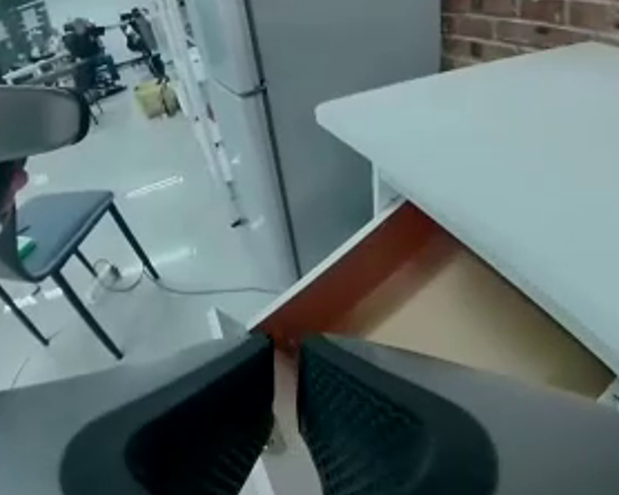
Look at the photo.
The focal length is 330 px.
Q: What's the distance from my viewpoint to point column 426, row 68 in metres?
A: 0.740
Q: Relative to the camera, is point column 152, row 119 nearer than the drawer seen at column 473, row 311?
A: no
